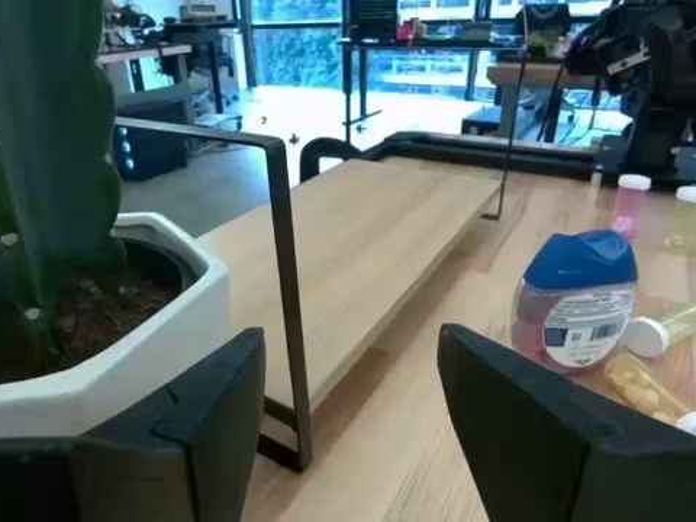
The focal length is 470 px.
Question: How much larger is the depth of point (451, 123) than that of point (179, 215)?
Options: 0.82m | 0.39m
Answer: 0.82m

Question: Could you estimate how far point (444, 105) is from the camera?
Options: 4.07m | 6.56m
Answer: 4.07m

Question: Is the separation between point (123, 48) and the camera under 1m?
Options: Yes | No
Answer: No

